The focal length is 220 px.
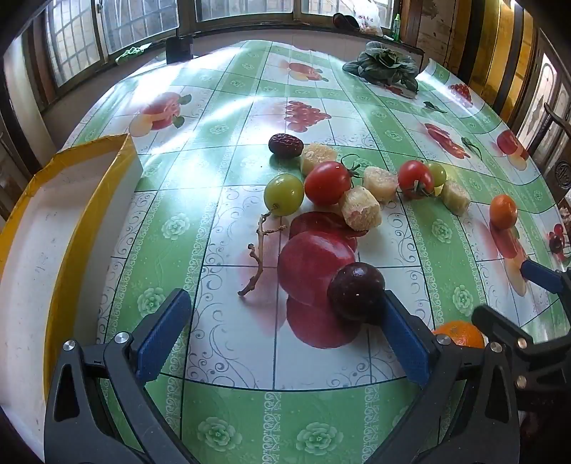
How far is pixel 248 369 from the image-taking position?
0.09m

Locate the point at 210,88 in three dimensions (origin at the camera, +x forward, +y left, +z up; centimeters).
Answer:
(25.6, 10.5, 21.0)

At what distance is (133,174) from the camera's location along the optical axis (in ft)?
0.49

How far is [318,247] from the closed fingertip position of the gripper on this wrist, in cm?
3.4

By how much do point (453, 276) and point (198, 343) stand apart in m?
0.17

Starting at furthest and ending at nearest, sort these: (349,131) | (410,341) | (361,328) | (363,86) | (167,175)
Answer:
(363,86)
(349,131)
(167,175)
(361,328)
(410,341)

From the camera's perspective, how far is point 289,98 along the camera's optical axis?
0.27 metres

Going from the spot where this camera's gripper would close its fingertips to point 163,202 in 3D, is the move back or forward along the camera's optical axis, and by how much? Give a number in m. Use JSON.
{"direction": "forward", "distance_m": 0.025}

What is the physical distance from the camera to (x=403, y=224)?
14.4 centimetres

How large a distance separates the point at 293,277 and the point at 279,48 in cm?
50.2

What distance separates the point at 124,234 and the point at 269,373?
141 mm

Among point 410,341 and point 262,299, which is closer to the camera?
point 410,341

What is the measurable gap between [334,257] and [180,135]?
0.21 metres

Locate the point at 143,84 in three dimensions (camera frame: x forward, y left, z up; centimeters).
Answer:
(23.8, 22.3, 23.9)

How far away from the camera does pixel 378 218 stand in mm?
132

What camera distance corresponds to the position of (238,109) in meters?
0.24

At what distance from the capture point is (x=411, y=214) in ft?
0.49

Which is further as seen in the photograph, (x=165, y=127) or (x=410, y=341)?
(x=165, y=127)

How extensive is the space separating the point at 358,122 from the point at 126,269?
27.5 cm

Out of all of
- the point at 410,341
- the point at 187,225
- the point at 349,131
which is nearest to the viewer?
the point at 410,341

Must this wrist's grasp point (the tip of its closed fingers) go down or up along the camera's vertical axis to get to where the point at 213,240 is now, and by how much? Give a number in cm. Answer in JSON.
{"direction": "up", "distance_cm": 3.0}

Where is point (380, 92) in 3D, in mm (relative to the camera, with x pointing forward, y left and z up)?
(323, -185, 266)

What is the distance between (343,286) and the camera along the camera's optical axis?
4.02 inches

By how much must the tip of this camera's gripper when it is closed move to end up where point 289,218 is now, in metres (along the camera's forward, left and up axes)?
(0.015, -0.005, 0.044)

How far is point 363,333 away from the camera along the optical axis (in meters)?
0.10

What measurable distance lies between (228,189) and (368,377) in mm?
155

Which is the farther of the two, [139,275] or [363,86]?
[363,86]
